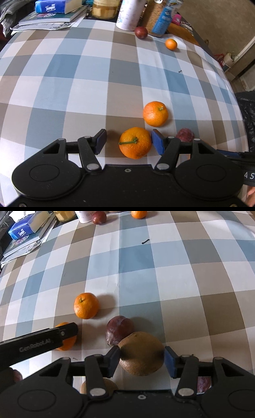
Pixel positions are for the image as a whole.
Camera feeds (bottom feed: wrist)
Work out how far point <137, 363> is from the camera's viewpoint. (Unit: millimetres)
About 129mm.
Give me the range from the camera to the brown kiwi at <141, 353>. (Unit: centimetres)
About 12.9cm.
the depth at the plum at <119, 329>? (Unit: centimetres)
About 18.9cm.
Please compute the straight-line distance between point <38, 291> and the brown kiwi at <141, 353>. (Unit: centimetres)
About 28.6cm.
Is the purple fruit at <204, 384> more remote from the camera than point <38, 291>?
Nope.
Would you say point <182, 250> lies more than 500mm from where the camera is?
Nope.
